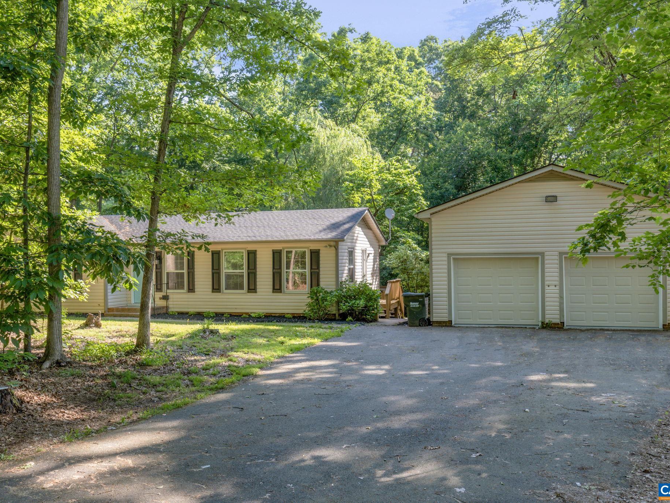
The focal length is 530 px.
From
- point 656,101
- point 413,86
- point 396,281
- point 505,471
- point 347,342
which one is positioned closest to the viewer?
point 505,471

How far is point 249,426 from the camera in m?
5.94

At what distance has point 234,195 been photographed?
1066cm

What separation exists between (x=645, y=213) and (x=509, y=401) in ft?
32.1

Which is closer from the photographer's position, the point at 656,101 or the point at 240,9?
the point at 656,101

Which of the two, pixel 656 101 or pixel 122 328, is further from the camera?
pixel 122 328

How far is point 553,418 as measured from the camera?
627 cm

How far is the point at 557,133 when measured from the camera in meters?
19.0

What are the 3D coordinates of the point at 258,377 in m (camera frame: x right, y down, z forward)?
(-1.28, 2.09, 8.71)

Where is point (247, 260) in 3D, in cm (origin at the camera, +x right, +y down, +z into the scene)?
(-306, 31, 1824)

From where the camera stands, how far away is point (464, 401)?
708 centimetres

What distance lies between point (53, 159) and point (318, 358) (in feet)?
19.3

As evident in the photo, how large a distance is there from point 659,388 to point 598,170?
15.9 feet

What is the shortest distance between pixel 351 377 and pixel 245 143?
4.72 meters

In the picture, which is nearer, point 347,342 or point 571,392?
point 571,392

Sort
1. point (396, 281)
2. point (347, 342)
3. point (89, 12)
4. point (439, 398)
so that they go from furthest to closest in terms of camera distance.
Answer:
point (396, 281), point (347, 342), point (89, 12), point (439, 398)

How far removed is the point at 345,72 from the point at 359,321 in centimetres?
867

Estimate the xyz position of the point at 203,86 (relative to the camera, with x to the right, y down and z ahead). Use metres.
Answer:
(-2.38, -3.00, 9.49)

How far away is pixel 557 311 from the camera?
14.5 metres

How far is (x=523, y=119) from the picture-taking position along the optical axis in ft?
78.0

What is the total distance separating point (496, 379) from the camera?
8559 mm

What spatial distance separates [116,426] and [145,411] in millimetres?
627

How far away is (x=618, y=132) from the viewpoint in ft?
20.5
